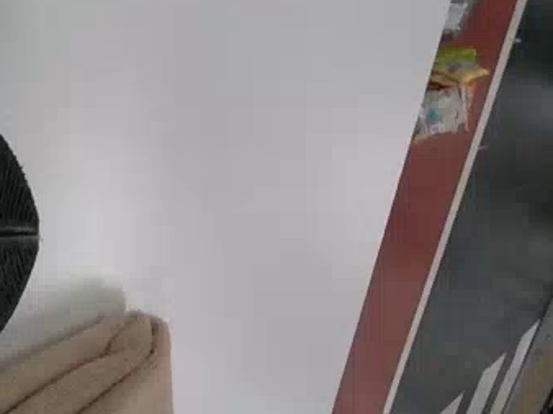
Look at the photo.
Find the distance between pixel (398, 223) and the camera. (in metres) Pixel (398, 223) sits about 2.75 metres away.
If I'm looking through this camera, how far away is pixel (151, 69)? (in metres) About 0.31 metres from the camera.
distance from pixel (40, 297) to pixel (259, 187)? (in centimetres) Approximately 16 centimetres.
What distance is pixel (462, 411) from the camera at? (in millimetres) Somewhere near 5254 millimetres.
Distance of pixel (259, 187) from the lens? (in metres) Around 0.41 metres.
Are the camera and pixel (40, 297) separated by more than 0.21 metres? yes
